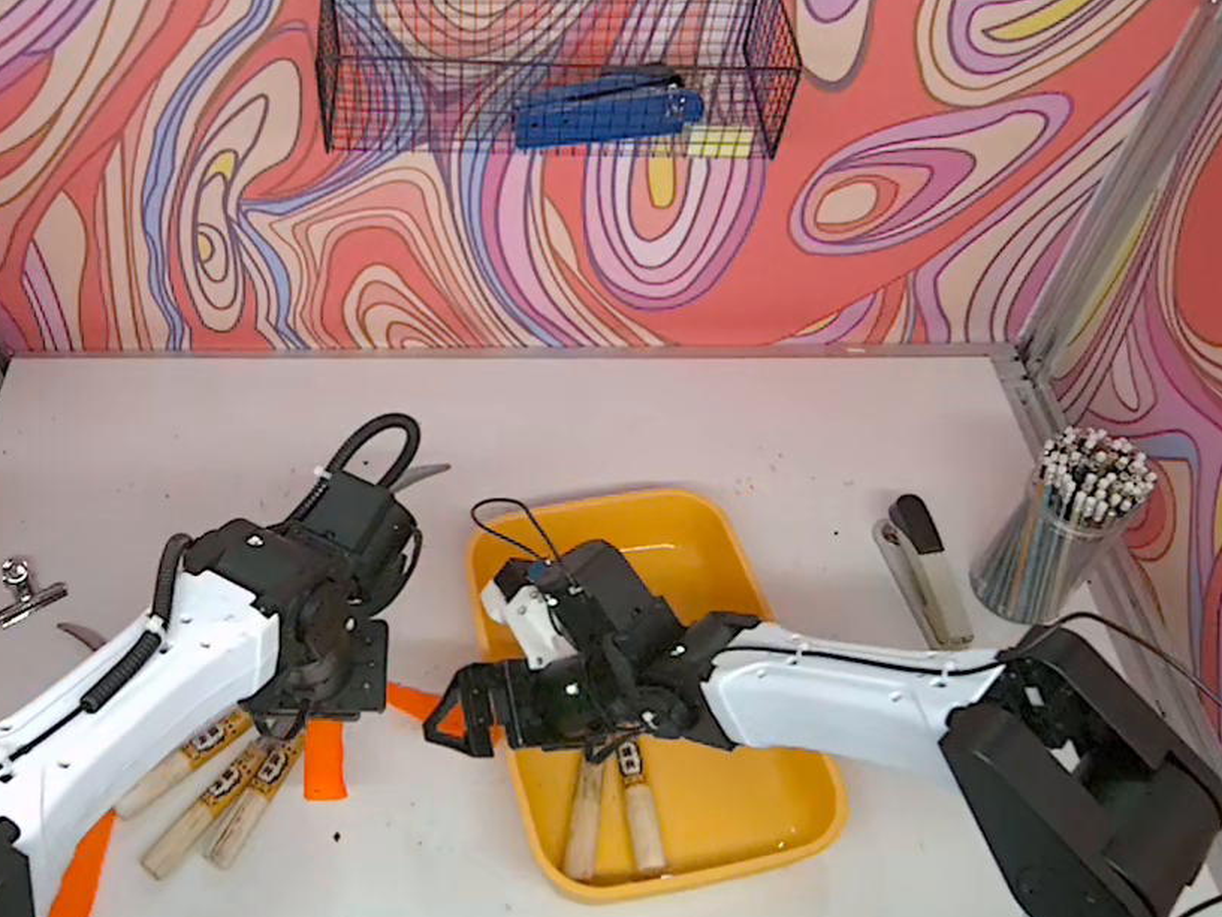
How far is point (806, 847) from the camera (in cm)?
82.0
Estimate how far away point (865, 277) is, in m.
1.198
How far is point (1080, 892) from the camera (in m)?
0.484
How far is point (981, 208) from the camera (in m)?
1.133
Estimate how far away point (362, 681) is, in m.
0.758
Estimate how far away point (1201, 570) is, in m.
1.004
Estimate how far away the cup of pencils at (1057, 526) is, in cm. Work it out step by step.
Actual size ≈ 20.2 cm
Edge pixels: (990, 615), (1124, 437)
Size in the image = sqrt((1124 - 990)^2 + (615 - 437)^2) = 223 px
Focal length ≈ 1100 px
Depth = focal length * actual size / size in the image = 1100 * 20.2 / 223 = 99.6 cm
